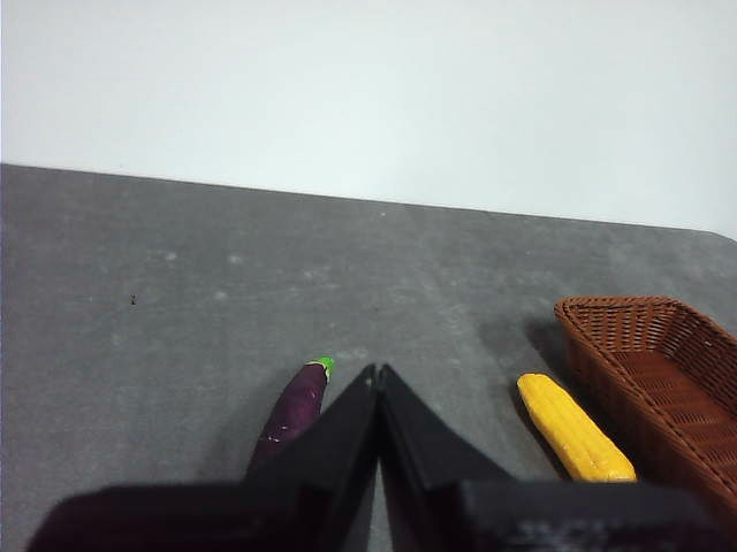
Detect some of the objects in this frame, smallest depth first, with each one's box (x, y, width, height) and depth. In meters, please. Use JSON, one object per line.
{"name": "purple eggplant", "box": [249, 356, 85, 117], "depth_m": 0.371}
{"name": "yellow corn cob", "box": [517, 374, 120, 108], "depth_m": 0.394}
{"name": "brown wicker basket", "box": [555, 297, 182, 239], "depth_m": 0.555}

